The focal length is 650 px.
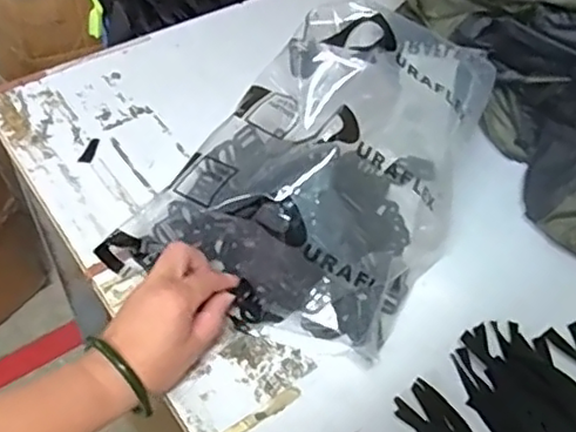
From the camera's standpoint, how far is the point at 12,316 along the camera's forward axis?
132.8 cm

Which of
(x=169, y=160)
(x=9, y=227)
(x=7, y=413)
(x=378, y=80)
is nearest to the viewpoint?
(x=7, y=413)

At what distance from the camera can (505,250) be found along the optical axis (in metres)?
0.613

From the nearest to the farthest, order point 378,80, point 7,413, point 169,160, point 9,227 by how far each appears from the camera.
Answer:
1. point 7,413
2. point 378,80
3. point 169,160
4. point 9,227

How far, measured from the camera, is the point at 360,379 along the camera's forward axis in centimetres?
53.3

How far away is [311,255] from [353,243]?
1.45 inches

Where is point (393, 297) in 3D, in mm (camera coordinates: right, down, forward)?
(91, 71, 565)

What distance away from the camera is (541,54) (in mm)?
629

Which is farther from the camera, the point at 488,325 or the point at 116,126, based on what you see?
the point at 116,126

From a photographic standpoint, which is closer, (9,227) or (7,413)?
(7,413)

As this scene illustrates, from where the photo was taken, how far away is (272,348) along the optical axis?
54.4cm

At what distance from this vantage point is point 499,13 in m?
0.624

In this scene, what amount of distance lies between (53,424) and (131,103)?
15.04 inches

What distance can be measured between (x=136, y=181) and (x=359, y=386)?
294 mm

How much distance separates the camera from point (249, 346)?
0.543 metres

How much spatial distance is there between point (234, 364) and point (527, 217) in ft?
1.031

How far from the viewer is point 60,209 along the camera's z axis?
61.7cm

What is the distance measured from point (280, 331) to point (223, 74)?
312 millimetres

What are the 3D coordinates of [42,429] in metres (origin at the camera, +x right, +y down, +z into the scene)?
(-0.154, 0.133, 0.419)

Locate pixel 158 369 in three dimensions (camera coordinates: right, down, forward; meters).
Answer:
(-0.093, 0.110, 0.476)

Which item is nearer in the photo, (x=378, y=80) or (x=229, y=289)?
(x=229, y=289)

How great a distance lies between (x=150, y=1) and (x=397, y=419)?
0.709 meters

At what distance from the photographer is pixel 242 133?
0.623m
